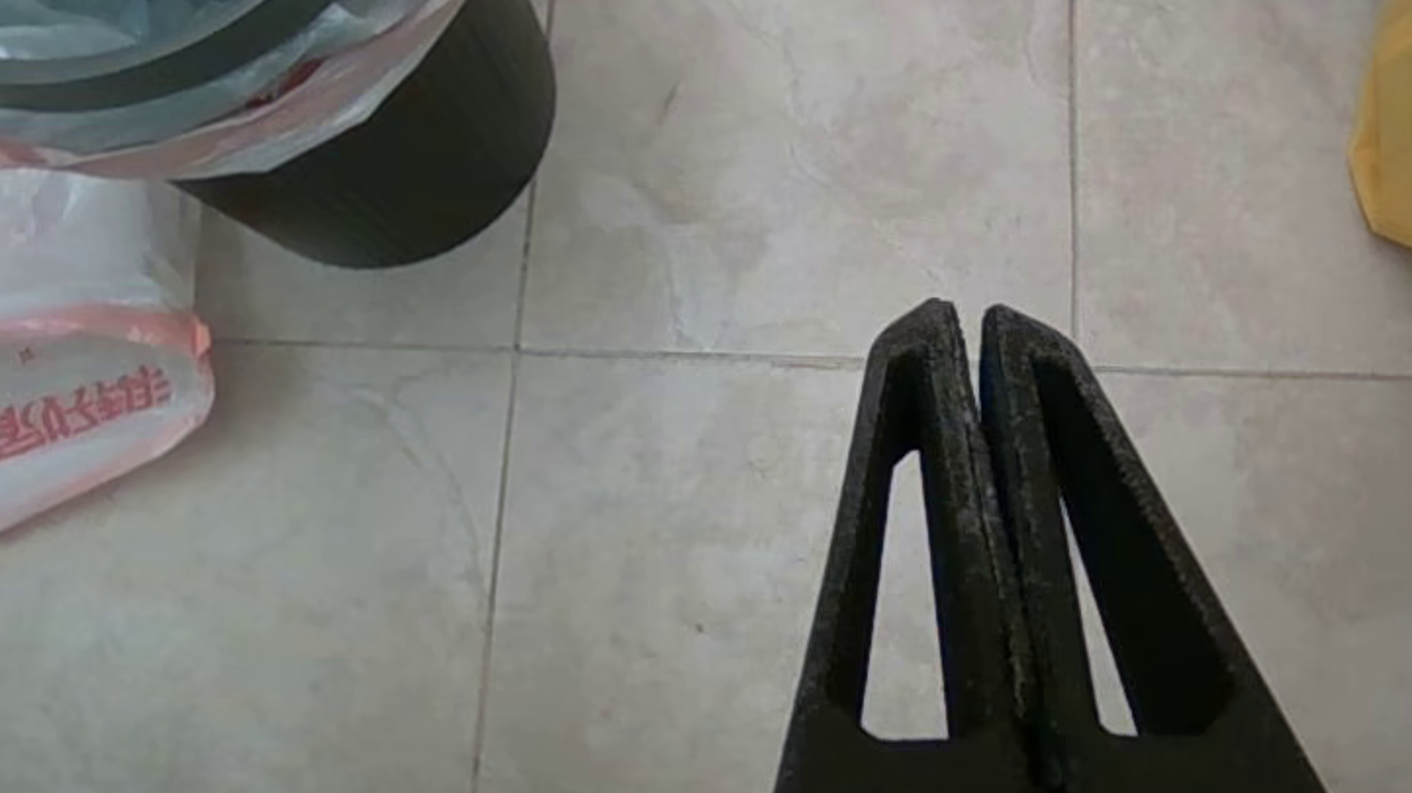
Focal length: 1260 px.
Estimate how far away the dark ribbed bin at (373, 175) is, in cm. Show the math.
True span ≈ 16.9 cm
Opposite edges: (279, 242), (548, 53)
Apparent span = √((548 − 279)² + (242 − 53)²) = 329 px
Depth = focal length × true span ÷ apparent span = 1260 × 16.9 ÷ 329 = 64.7 cm
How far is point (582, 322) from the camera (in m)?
0.700
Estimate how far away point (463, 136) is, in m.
0.611
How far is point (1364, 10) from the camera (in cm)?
73.0
